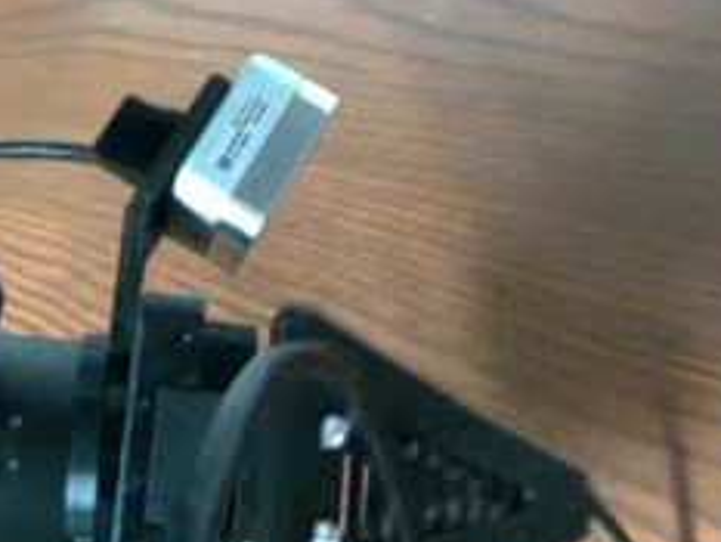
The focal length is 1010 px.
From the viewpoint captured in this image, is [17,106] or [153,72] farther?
[17,106]

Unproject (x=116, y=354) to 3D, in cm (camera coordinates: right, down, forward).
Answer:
(-5.3, 1.8, 21.3)

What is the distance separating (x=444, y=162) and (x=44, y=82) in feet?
1.168

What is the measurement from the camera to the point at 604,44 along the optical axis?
42.5 centimetres

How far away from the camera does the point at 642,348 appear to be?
36.4 cm

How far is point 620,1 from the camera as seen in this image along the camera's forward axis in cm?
43.0

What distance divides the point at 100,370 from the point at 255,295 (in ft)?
0.874

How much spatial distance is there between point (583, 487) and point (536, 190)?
203 mm

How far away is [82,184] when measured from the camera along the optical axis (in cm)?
60.2

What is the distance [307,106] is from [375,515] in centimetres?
9.4

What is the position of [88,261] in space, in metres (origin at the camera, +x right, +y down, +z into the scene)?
(-0.158, -0.006, 0.570)

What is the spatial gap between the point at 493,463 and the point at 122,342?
0.083 meters

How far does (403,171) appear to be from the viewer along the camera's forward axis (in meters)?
0.458

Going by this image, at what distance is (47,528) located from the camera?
200mm

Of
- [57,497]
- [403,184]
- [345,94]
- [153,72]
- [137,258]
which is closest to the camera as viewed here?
[57,497]

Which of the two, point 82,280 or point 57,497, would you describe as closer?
point 57,497

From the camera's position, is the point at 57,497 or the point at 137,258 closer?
the point at 57,497

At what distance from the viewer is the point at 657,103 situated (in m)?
0.401

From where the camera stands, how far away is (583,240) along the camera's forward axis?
0.395m

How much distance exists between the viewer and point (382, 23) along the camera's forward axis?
50.5cm

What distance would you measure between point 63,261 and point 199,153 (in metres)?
0.385

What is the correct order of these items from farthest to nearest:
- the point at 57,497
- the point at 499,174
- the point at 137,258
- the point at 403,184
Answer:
the point at 403,184
the point at 499,174
the point at 137,258
the point at 57,497

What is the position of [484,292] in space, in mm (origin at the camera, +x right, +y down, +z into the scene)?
(46, 9, 408)
